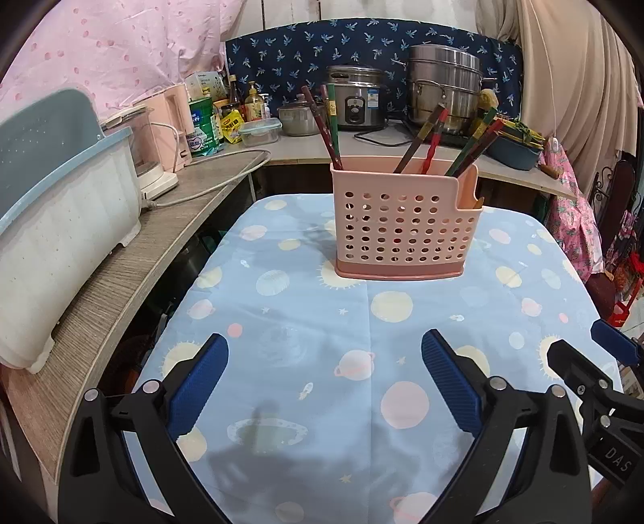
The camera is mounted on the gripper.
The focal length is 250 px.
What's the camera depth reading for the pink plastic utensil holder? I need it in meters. Roughly 0.268 m.
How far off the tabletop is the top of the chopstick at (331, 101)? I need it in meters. Roughly 0.227 m.
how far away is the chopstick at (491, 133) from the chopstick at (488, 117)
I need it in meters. Roughly 0.017 m.
